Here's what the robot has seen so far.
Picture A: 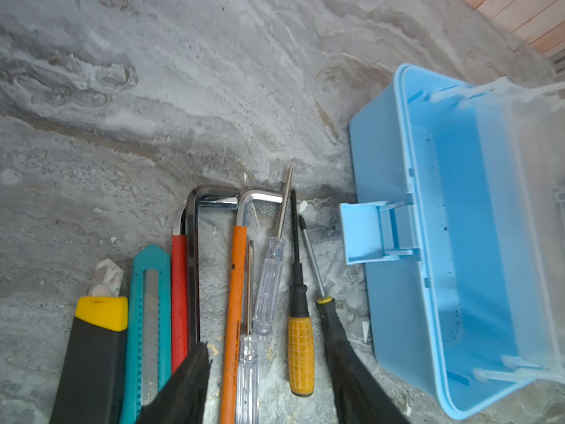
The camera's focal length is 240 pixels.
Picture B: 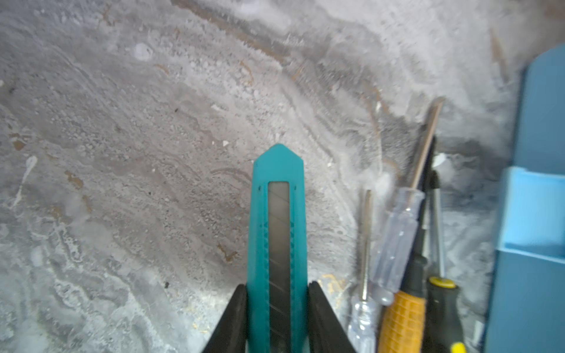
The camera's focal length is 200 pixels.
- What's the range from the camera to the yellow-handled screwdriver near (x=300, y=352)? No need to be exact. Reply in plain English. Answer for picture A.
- Relative to the camera, the yellow-handled screwdriver near (x=300, y=352) sits at a depth of 19 centimetres.
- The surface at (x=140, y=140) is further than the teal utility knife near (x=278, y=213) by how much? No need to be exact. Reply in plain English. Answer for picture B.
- The depth of the surface at (x=140, y=140) exceeds that of the teal utility knife near (x=278, y=213) by 3 centimetres.
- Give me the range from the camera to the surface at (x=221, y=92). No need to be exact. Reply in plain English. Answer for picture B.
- The image puts the surface at (x=221, y=92) at a depth of 13 centimetres.
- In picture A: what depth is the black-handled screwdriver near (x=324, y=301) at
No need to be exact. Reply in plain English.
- The black-handled screwdriver near (x=324, y=301) sits 21 centimetres from the camera.
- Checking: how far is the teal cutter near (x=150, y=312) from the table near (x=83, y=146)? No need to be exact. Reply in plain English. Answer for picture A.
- A straight line from the teal cutter near (x=150, y=312) to the table near (x=83, y=146) would be 12 centimetres long.
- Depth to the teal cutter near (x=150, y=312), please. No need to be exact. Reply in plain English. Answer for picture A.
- The teal cutter near (x=150, y=312) sits 16 centimetres from the camera.
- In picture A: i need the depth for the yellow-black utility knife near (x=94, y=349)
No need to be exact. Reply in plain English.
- Seen from the camera, the yellow-black utility knife near (x=94, y=349) lies at a depth of 14 centimetres.
